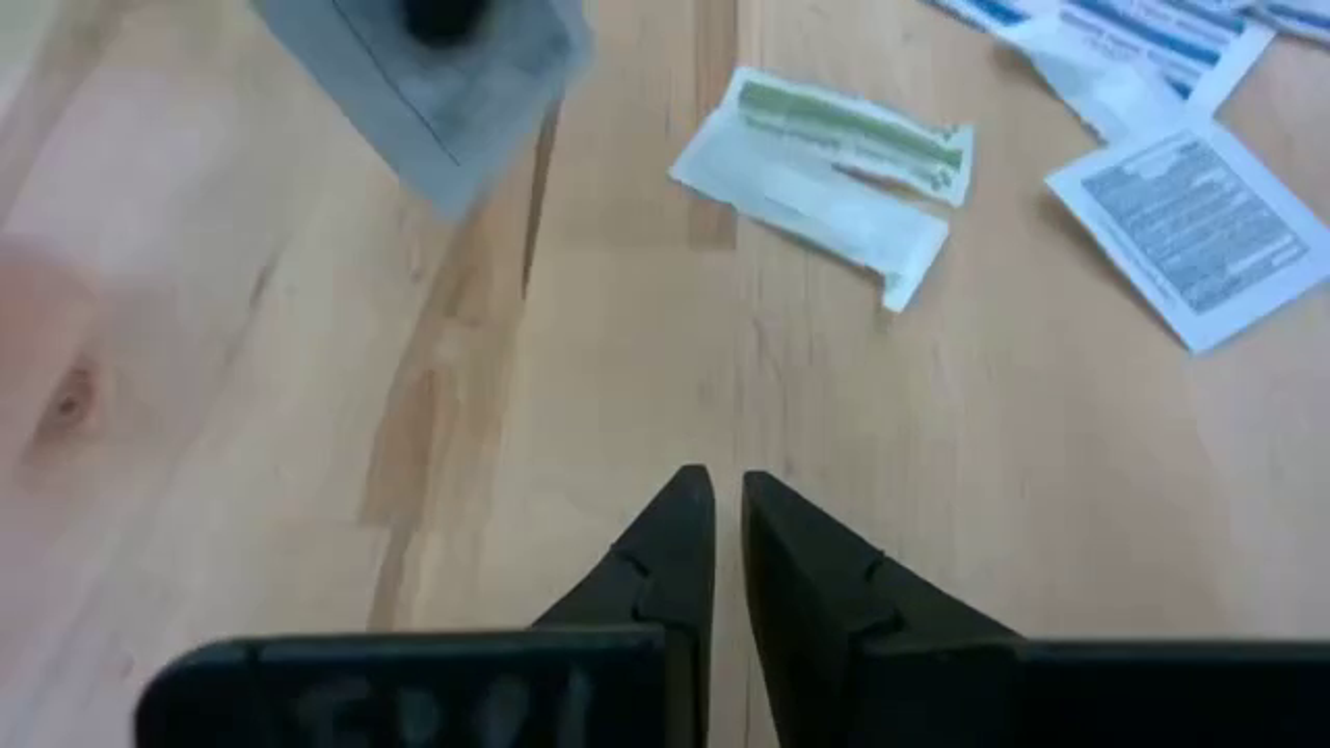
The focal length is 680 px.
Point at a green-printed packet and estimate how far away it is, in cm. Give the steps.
Location: (853, 131)
Edges: (730, 85), (970, 168)
Apparent size = sqrt((970 - 730)**2 + (168 - 85)**2) = 254 px
Physical size ~ 6.1 cm
Depth = focal length * physical size / apparent size = 680 * 6.1 / 254 = 16.3 cm
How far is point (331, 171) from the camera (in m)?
0.154
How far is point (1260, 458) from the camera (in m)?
0.123
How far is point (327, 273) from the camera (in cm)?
14.2
